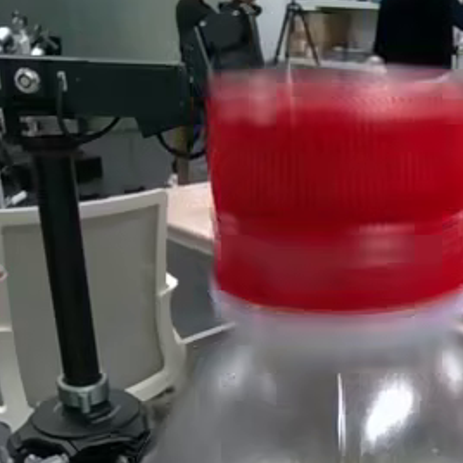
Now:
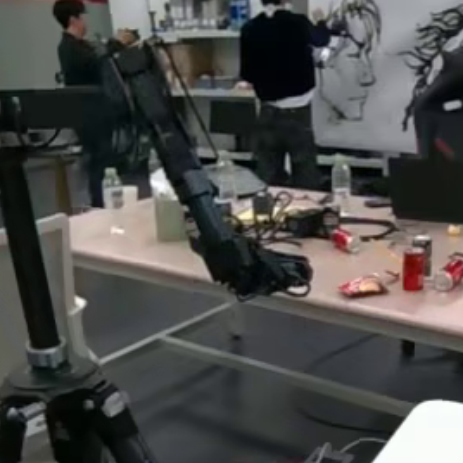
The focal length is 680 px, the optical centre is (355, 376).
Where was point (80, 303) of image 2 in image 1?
[170, 282]
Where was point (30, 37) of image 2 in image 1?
out of view
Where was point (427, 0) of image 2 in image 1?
out of view
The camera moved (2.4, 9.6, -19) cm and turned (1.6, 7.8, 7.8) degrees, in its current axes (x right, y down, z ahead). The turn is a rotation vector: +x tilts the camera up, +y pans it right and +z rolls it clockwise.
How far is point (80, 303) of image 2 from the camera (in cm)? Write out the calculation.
Same point in image 1: (170, 282)
Lens distortion: small
With the camera's turn undone = (170, 282) rotated by (-1.6, -7.8, -7.8) degrees = (57, 331)
Parallax in y = 331 - 303 = 28 px
Pixels from centre = 331 - 376 = -45 px
Depth = (focal length * move down - pixels from centre * move ahead) / parallax = (680 * 9.6 - (-45) * (-19)) / 28 = (6528 - 855) / 28 = 5673 / 28 = 202.6 cm
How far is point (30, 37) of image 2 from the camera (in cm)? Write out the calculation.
Same point in image 1: out of view, so can't triangulate
Estimated depth ~ 702.5 cm
